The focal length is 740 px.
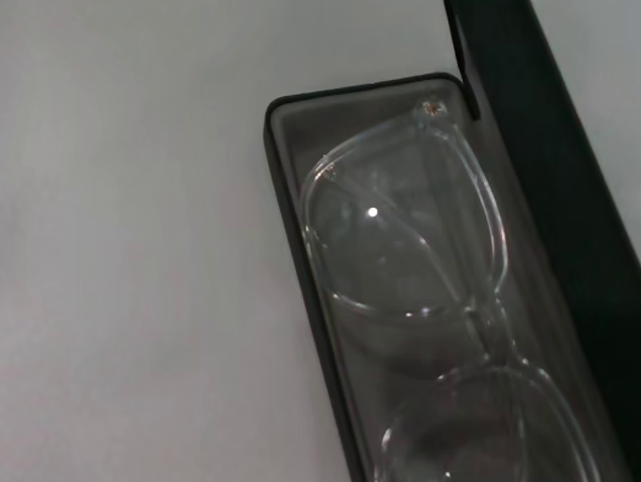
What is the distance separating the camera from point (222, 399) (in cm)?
22.1

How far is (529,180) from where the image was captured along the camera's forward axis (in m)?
0.159

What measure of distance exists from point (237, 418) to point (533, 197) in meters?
0.111

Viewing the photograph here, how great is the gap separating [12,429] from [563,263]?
0.506 ft

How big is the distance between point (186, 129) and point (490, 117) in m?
0.120

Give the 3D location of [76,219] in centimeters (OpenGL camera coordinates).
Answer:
(-7.7, 0.7, -23.3)

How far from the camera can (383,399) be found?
216 mm

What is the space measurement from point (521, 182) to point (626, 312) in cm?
3.3

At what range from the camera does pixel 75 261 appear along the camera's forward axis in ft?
0.750

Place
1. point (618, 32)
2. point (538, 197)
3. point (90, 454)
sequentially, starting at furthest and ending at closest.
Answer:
point (618, 32) → point (90, 454) → point (538, 197)

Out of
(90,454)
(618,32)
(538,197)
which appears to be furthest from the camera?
(618,32)

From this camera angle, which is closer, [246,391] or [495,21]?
[495,21]

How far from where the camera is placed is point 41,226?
0.231 meters

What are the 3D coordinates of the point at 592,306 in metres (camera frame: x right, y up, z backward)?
(0.055, -0.013, -0.153)

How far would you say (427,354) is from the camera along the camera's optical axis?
0.219 metres

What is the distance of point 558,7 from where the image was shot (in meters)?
0.291

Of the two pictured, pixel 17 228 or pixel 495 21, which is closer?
pixel 495 21

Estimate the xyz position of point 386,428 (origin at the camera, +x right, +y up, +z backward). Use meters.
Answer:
(0.019, -0.053, -0.214)

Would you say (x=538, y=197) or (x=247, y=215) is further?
(x=247, y=215)

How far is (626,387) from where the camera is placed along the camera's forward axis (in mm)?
149

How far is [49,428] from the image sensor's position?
211mm

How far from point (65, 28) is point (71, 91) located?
0.025 m

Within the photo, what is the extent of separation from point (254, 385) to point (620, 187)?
0.477 ft
